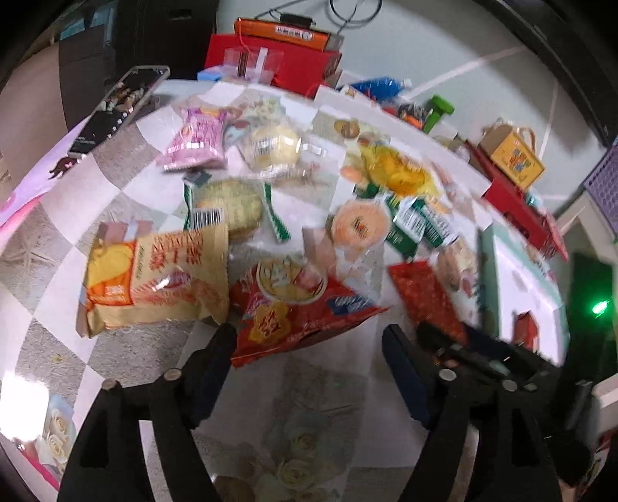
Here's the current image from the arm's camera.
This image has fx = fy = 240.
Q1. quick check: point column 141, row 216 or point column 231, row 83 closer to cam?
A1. Point column 141, row 216

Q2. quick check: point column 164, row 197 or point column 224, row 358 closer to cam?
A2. Point column 224, row 358

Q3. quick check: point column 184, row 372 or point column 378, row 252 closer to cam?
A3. Point column 184, row 372

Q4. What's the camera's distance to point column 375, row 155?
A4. Approximately 24.2 cm

